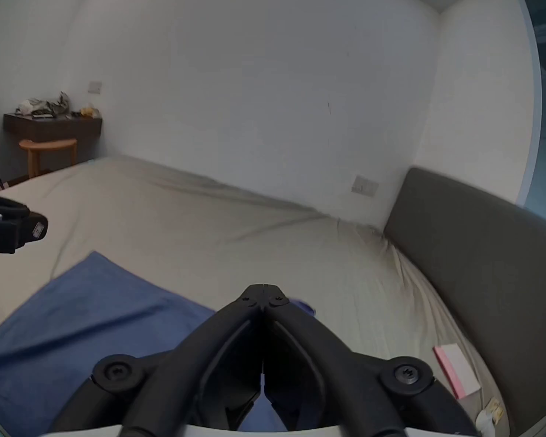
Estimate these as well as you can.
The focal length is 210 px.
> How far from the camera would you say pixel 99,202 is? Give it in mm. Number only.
645
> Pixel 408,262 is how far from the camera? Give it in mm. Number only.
966
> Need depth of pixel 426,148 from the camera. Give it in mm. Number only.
1070
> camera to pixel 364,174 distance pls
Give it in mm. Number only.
1246
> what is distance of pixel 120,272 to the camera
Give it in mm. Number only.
429
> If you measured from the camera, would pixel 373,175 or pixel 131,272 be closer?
pixel 131,272
